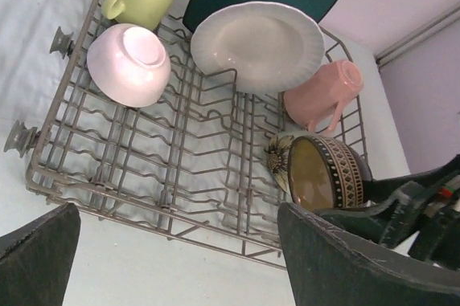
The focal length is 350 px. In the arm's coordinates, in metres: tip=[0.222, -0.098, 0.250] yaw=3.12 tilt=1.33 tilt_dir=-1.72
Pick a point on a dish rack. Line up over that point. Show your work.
Dish rack: pixel (158, 165)
Spot straight below the gripper: (62, 274)
Offset right in the picture ~ 0.101 m
Offset up in the picture ~ 0.141 m
Picture right, in the arm's axes = (cos(yaw), sin(yaw)) = (cos(3.12), sin(3.12)) = (-1.000, 0.022)
Picture up, in the arm's axes = (-sin(yaw), cos(yaw)) = (-0.022, -1.000)
Move = offset right * picture right + offset up * picture up = 0.101 * (-1.000, 0.022) + 0.141 * (-0.022, -1.000) = (-0.104, -0.139) m
Target = tip + move = (0.222, -0.098) + (-0.104, -0.139) = (0.118, -0.237) m
Length of the move = sqrt((-0.104)**2 + (-0.139)**2) = 0.174 m
Lined up to begin with (within 0.02 m)? 0.174 >= 0.02, so no
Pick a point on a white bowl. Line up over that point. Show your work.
White bowl: pixel (127, 57)
Spot straight below the gripper: (62, 274)
Offset right in the picture ~ 0.030 m
Offset up in the picture ~ 0.243 m
Picture right, in the arm's axes = (cos(yaw), sin(yaw)) = (cos(3.12), sin(3.12)) = (-1.000, 0.022)
Picture up, in the arm's axes = (-sin(yaw), cos(yaw)) = (-0.022, -1.000)
Move = offset right * picture right + offset up * picture up = 0.030 * (-1.000, 0.022) + 0.243 * (-0.022, -1.000) = (-0.035, -0.242) m
Target = tip + move = (0.222, -0.098) + (-0.035, -0.242) = (0.187, -0.340) m
Length of the move = sqrt((-0.035)**2 + (-0.242)**2) = 0.245 m
Lined up to begin with (within 0.02 m)? 0.245 >= 0.02, so no
